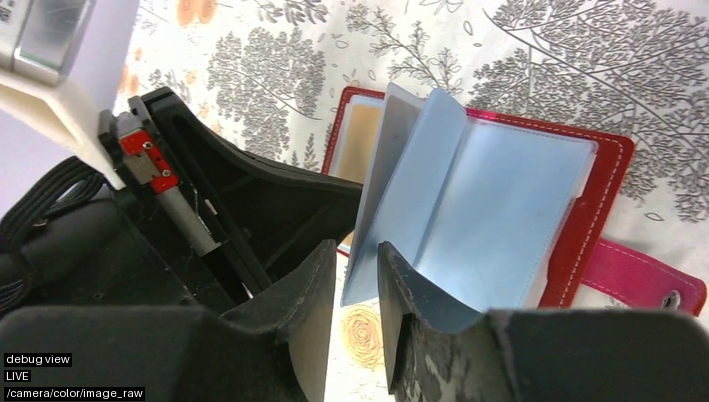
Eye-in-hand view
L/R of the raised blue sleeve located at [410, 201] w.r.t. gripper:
right
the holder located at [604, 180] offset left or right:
10.5 centimeters to the right
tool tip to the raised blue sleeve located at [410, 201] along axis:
2.5 centimeters
